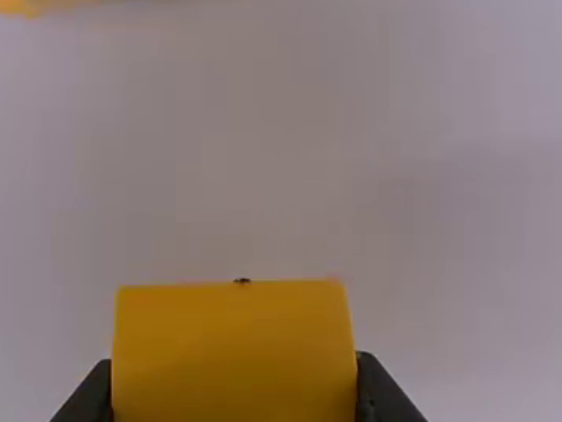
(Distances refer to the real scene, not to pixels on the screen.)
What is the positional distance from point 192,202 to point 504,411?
3.83 inches

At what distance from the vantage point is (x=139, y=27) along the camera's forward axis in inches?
4.39

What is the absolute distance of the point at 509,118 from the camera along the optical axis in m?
0.13

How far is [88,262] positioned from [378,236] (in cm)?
6.3

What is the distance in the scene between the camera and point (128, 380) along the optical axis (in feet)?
0.26

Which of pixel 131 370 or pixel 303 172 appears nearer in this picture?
pixel 131 370

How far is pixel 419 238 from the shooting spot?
0.455 ft

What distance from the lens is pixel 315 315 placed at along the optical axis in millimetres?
86

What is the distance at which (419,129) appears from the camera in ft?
0.42

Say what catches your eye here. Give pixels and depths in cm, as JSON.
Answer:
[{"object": "yellow block", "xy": [235, 372], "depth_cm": 8.2}]

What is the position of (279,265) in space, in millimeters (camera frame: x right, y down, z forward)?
(-1, 12, 137)

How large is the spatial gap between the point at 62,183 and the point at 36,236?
0.01m

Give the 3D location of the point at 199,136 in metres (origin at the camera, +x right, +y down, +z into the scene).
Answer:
(-0.016, -0.015, 0.122)

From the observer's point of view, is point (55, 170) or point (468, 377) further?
point (468, 377)

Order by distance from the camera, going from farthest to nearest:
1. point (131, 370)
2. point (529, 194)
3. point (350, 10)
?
point (529, 194), point (350, 10), point (131, 370)

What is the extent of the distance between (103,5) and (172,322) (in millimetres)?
61

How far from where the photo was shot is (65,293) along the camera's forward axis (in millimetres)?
134

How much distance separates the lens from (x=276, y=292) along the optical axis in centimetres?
8.8
